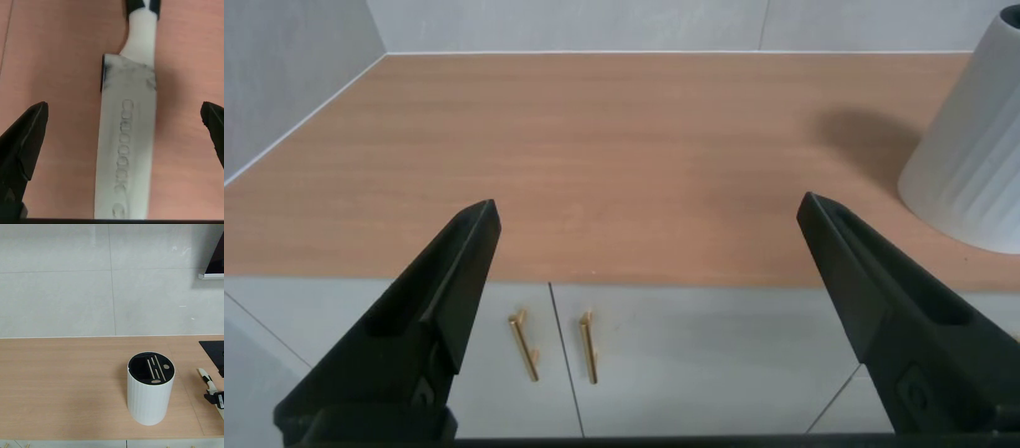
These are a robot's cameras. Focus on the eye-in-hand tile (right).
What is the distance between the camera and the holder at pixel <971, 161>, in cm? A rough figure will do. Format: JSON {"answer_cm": 41}
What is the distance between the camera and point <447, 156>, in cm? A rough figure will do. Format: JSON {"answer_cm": 58}
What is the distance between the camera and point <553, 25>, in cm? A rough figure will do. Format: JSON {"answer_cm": 84}
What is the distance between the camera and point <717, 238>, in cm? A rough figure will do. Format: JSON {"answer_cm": 45}
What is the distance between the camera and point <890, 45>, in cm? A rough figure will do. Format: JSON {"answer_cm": 85}
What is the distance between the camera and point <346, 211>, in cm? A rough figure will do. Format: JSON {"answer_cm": 50}
